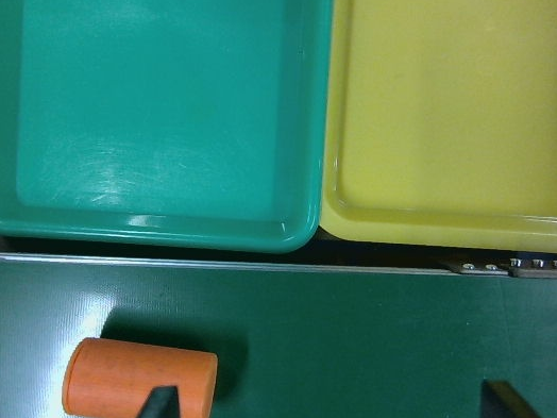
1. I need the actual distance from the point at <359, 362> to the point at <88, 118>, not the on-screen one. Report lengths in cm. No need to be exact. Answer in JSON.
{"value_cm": 26}
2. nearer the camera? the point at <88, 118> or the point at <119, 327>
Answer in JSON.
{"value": "point at <119, 327>"}
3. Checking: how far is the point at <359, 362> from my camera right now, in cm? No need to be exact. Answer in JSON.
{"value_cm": 31}
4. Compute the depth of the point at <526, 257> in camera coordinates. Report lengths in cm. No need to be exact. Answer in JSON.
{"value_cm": 35}
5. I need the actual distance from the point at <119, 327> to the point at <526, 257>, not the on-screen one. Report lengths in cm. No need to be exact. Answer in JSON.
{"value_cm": 29}
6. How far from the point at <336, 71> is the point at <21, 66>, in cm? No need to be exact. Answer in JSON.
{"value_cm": 23}
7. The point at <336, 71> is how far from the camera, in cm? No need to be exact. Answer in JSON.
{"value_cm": 36}
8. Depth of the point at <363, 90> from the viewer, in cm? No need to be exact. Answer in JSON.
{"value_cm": 37}
